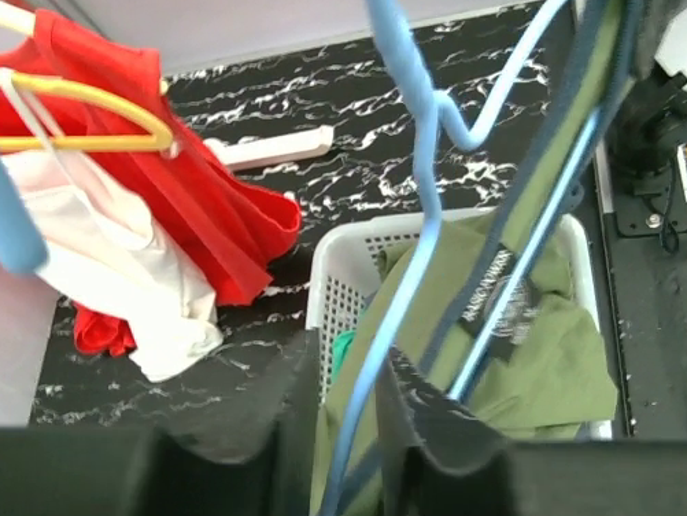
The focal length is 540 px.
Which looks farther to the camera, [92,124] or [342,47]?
[342,47]

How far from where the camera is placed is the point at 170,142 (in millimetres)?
366

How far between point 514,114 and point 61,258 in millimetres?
556

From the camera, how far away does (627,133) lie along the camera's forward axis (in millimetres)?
496

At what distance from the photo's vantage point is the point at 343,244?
56.5 cm

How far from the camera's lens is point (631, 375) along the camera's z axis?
517 millimetres

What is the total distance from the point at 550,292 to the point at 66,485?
45.4 cm

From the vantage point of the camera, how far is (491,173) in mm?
648

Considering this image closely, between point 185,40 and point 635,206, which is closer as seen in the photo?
point 635,206

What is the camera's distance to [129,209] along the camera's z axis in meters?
0.450

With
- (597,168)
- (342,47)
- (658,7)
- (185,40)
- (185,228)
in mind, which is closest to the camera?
(658,7)

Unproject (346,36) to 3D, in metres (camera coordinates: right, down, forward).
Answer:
(0.004, -0.330, 0.808)

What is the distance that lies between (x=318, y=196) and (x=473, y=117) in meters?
0.224

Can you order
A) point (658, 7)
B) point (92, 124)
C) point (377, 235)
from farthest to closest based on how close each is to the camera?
1. point (377, 235)
2. point (92, 124)
3. point (658, 7)

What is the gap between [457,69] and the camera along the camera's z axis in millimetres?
721

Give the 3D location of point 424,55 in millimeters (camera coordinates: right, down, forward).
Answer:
(112, -280, 748)

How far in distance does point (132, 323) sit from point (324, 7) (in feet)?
1.715

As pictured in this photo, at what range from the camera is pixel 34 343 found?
75.0 cm

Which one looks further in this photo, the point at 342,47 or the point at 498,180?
the point at 342,47

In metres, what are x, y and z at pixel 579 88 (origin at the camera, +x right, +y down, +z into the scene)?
(0.093, -0.067, 0.209)

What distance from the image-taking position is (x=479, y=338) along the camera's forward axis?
20.4 cm

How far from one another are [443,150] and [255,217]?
27.9 cm

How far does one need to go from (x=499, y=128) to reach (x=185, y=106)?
19.28 inches
